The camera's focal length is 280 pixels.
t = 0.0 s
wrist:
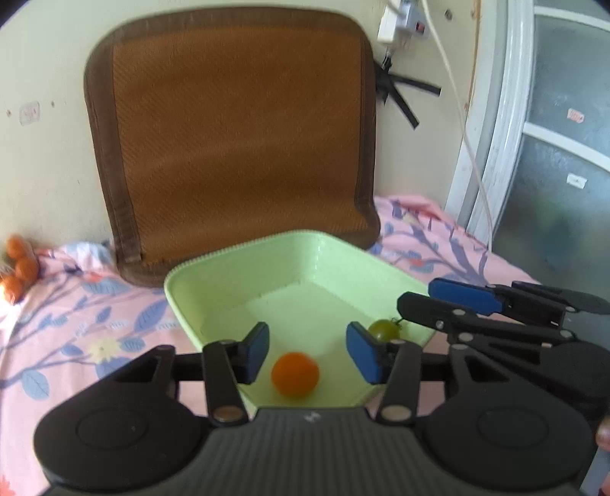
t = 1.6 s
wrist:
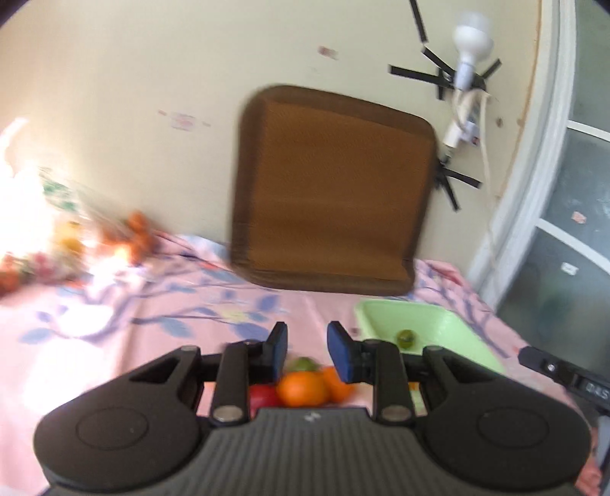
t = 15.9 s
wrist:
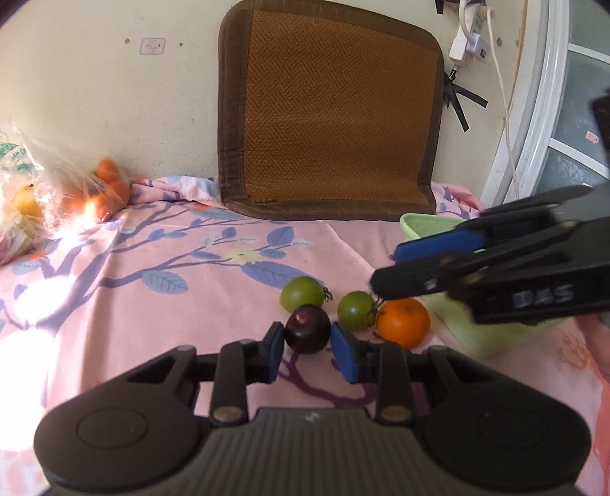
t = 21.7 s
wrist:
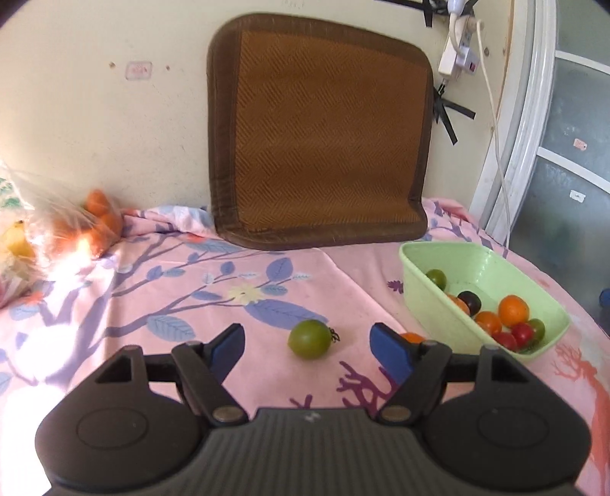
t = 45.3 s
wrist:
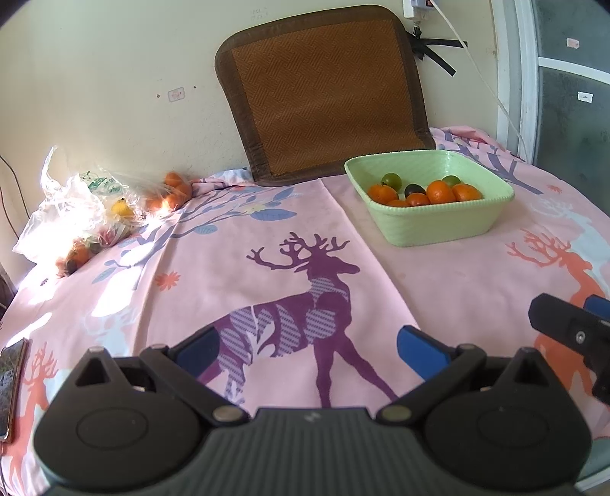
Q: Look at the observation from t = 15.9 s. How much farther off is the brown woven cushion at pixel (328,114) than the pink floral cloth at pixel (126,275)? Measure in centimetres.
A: Roughly 18 cm farther from the camera.
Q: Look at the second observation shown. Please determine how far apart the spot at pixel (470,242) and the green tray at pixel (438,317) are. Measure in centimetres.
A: 38 cm
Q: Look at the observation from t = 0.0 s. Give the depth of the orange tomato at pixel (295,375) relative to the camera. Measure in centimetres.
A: It's 17 cm away.
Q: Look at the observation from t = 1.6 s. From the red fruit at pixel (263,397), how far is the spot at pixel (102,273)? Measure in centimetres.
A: Straight line: 27 cm.
